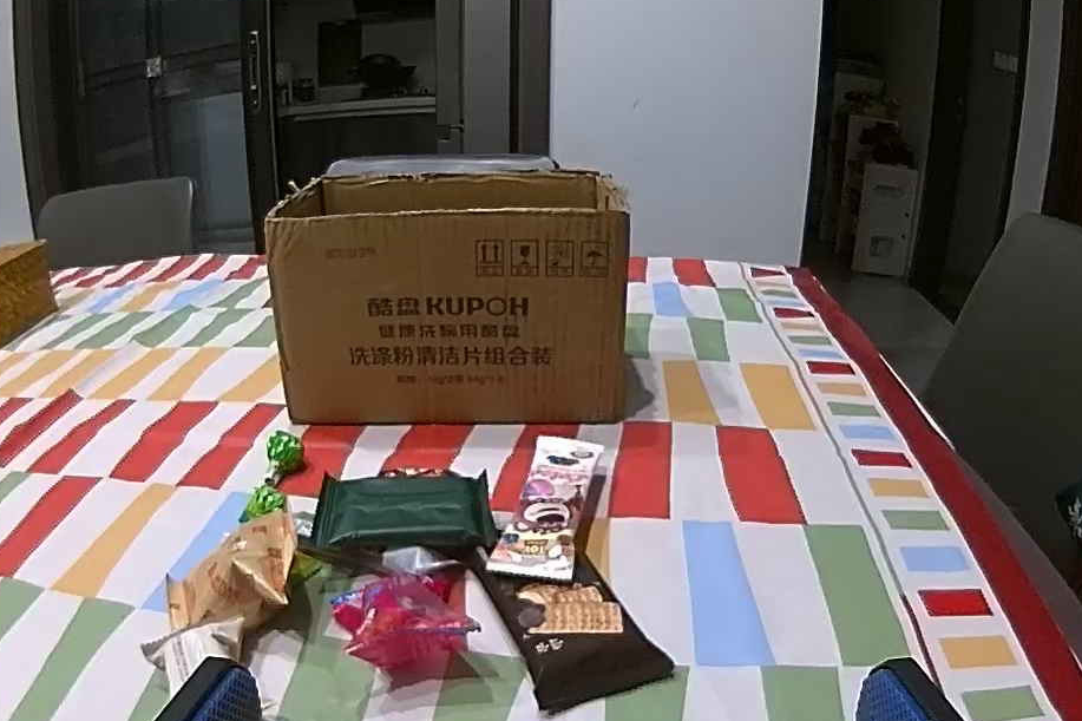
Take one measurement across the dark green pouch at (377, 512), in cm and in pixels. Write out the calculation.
Actual span: about 9.1 cm
Edges: (315, 512), (490, 512)
Span in pixels = 490 - 315 = 175 px
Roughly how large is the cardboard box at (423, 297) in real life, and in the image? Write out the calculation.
Actual span: about 22.9 cm
Edges: (273, 297), (624, 297)
Span in pixels = 624 - 273 = 351 px
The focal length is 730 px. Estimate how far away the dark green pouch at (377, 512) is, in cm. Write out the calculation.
Depth = focal length * actual span / span in pixels = 730 * 9.1 / 175 = 38.0 cm
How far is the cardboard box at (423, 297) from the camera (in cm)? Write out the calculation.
Depth = focal length * actual span / span in pixels = 730 * 22.9 / 351 = 47.6 cm
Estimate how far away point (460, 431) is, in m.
0.49
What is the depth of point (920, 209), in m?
3.26
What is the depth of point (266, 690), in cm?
28.9
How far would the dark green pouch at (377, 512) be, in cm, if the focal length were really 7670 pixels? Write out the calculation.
Depth = focal length * actual span / span in pixels = 7670 * 9.1 / 175 = 398.8 cm
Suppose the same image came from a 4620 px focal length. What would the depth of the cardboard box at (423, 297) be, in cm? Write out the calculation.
Depth = focal length * actual span / span in pixels = 4620 * 22.9 / 351 = 301.4 cm
